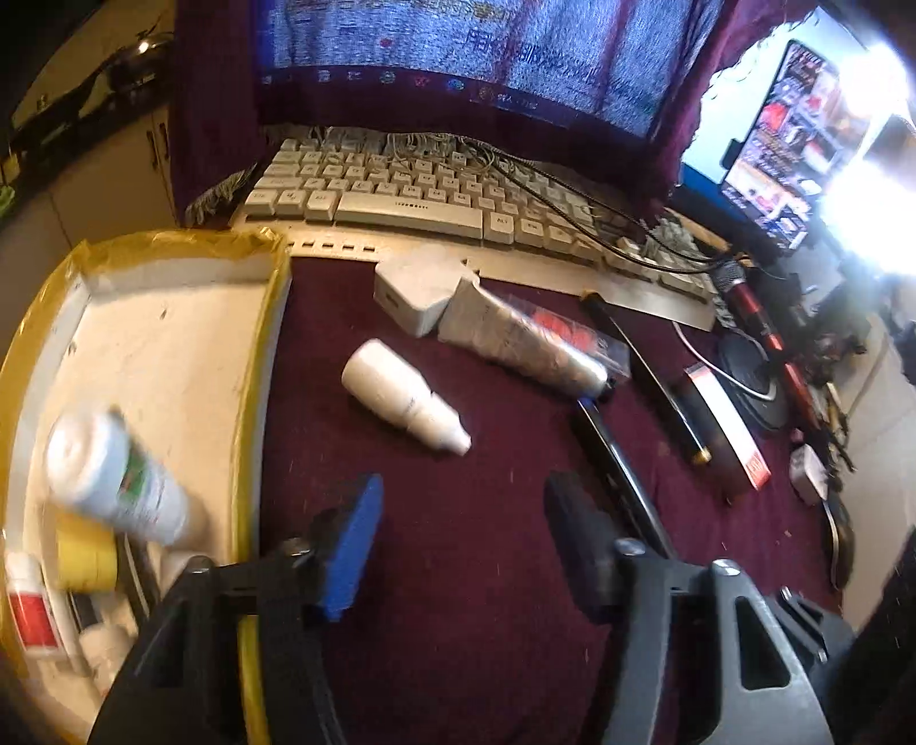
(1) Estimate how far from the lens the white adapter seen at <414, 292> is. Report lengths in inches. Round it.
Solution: approximately 7 in
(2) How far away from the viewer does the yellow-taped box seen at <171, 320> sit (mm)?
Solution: approximately 156 mm
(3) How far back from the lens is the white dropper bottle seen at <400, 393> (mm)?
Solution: approximately 147 mm
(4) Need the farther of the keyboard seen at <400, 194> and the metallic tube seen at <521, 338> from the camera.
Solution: the keyboard
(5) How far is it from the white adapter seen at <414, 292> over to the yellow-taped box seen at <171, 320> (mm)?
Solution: approximately 152 mm
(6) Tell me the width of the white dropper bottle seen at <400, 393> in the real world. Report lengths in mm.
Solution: approximately 24 mm
